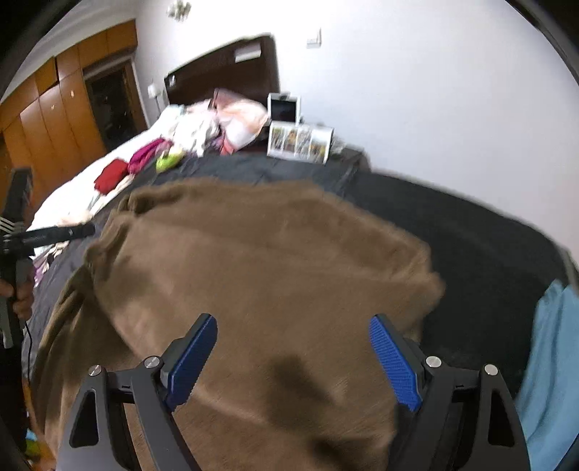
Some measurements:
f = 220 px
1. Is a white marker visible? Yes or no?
No.
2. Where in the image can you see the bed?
452,231
